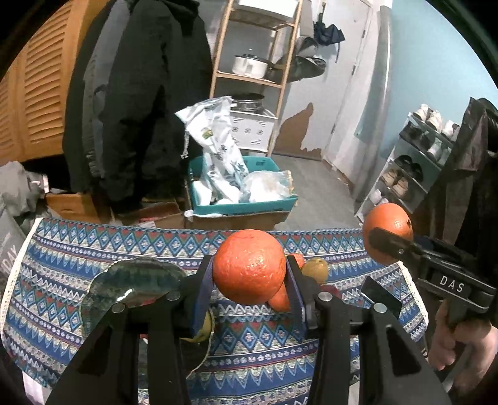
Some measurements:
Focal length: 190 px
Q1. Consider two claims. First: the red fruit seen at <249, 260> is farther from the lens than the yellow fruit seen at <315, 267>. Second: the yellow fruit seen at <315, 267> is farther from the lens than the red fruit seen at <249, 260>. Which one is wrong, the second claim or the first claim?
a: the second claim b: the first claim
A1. b

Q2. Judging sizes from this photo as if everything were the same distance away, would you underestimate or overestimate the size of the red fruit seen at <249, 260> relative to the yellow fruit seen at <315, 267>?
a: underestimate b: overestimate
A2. b

